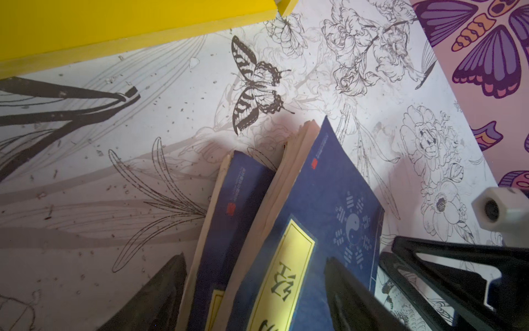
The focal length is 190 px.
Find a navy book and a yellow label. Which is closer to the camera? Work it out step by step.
Navy book: pixel (248, 177), depth ≈ 12.9 cm
Yellow label: pixel (274, 306), depth ≈ 9.7 cm
Comparison: 9.7 < 12.9
Closer to the camera: yellow label
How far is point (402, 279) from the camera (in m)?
0.177
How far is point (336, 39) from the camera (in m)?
0.235
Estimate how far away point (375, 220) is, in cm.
18.4
